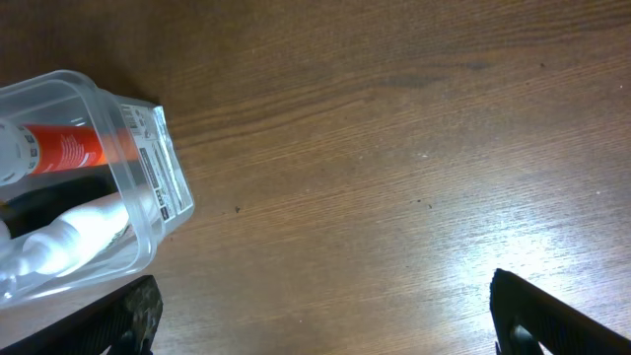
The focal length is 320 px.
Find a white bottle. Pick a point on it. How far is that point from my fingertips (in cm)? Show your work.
Where the fingertips would meet: pixel (312, 294), depth ≈ 9.5 cm
White bottle: pixel (62, 246), depth ≈ 19.1 cm
Ahead = object depth - fingertip depth = 19.1 - 9.5 = 9.6 cm
Right of the fingertips ≈ -15.1 cm
Down from the fingertips ≈ 0.7 cm
Total distance = √(ahead² + right² + down²) = √(9.6² + (-15.1)² + 0.7²) = 17.9 cm
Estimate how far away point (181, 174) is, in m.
0.292
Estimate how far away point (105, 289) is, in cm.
32.2
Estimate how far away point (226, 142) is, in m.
0.289
